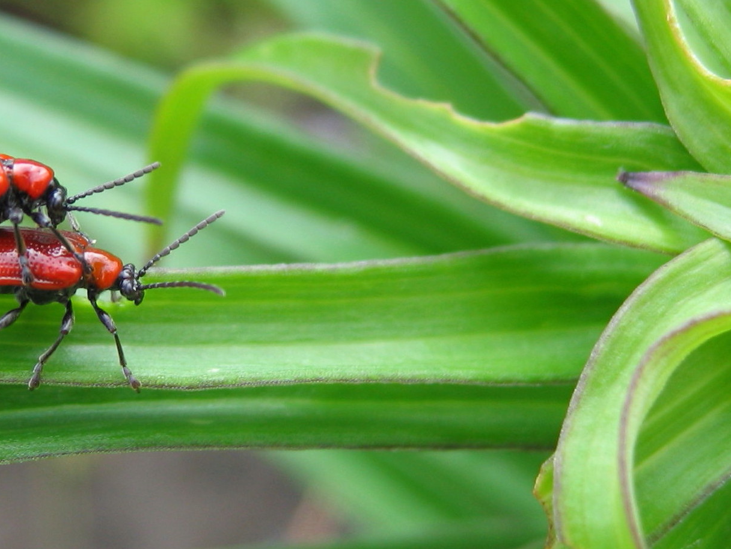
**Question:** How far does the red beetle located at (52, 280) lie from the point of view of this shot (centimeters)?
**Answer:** 4 centimeters

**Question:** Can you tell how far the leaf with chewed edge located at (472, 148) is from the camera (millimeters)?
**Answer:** 40 millimeters

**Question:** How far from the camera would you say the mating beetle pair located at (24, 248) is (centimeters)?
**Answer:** 4 centimeters

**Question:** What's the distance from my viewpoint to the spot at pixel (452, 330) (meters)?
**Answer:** 0.04 meters

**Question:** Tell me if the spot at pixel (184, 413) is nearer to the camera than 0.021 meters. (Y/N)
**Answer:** N

